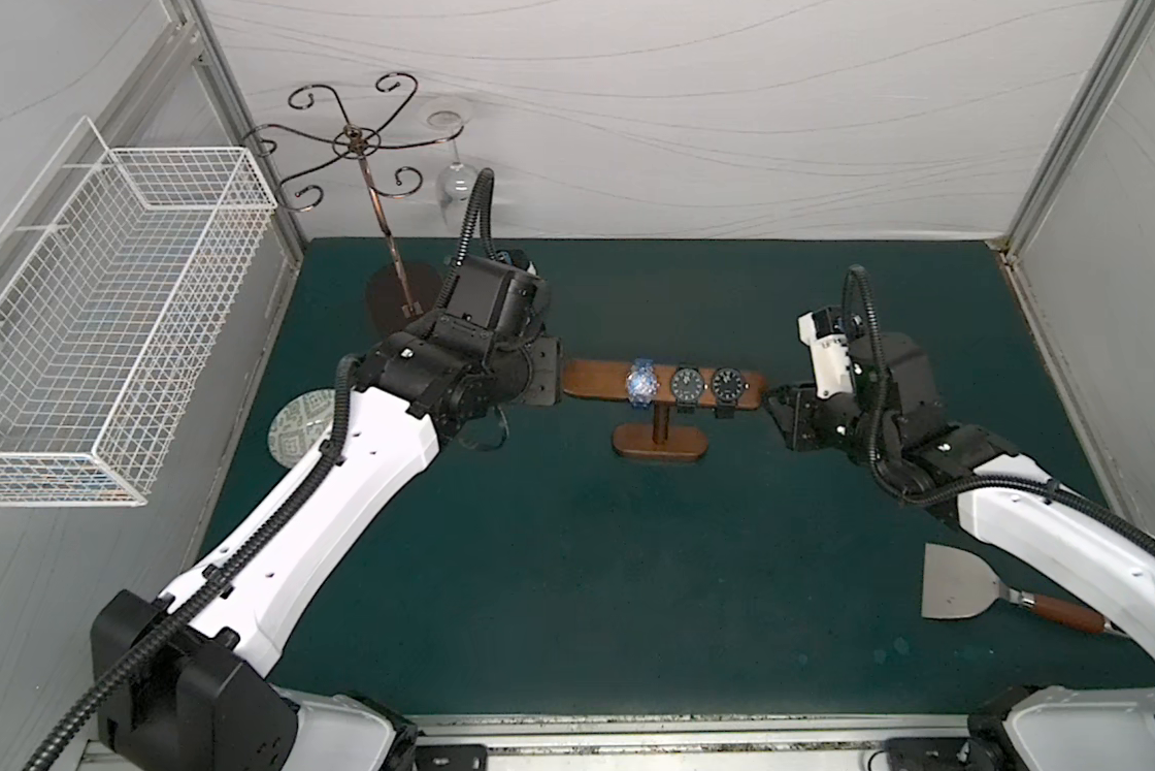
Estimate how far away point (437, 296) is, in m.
1.149
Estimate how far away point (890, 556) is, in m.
0.910
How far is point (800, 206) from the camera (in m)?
1.208
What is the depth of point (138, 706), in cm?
41.6
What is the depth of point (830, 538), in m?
0.923
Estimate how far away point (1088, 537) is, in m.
0.517
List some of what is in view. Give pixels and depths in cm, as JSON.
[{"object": "wooden T-shaped watch stand", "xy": [583, 378], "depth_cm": 88.8}, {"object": "blue translucent watch", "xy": [641, 384], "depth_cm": 87.1}, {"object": "black wire glass holder stand", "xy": [407, 298], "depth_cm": 111.3}, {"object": "white wire basket", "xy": [73, 352], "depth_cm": 70.2}]
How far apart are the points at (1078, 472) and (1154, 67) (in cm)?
53.0
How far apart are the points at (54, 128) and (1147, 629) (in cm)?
99.9
